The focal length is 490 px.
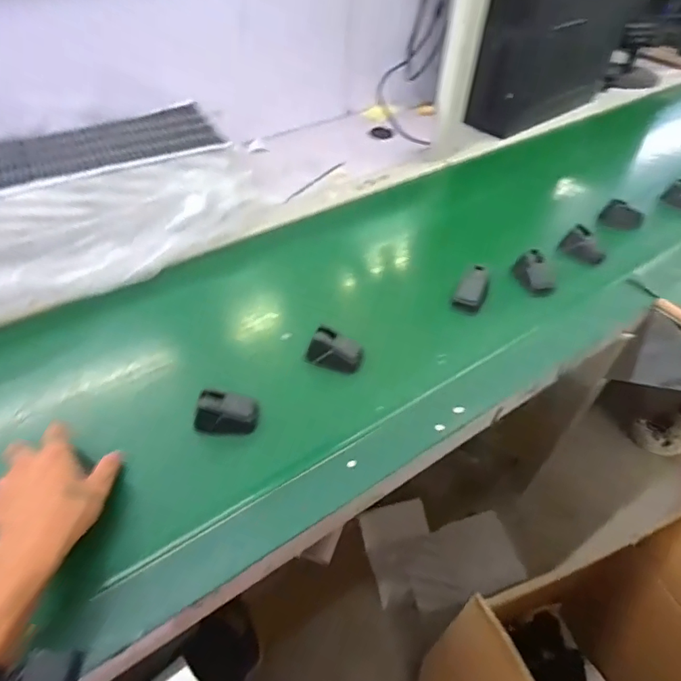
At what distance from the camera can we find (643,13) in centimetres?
119.7

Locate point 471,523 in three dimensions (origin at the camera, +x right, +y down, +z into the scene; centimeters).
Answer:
(31.5, 44.3, 116.9)

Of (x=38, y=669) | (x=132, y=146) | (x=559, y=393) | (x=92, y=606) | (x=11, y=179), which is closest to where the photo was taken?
(x=38, y=669)

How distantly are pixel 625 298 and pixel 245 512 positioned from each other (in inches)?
24.90

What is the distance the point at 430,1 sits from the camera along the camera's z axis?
2.893ft

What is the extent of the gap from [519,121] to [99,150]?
2.668 ft

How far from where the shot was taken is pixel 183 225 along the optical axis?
28.63 inches

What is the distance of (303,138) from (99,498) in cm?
80.5

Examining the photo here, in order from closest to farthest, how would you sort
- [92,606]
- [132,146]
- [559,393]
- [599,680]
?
[92,606], [132,146], [599,680], [559,393]

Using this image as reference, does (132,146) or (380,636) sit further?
(380,636)

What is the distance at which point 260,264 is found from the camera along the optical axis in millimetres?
910

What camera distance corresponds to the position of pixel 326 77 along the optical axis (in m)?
1.024

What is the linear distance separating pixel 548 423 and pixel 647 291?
55.9cm

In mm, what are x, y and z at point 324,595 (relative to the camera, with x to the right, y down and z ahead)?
(-37, 582, 1096)

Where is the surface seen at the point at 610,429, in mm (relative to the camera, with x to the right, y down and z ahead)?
(789, 260, 1426)

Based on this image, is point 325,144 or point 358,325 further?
point 358,325

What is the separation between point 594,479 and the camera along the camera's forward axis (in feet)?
4.696

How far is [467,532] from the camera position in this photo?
3.803 feet

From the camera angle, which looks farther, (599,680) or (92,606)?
(599,680)

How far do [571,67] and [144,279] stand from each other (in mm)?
949

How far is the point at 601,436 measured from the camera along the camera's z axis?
144.1 cm

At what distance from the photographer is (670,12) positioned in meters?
1.197
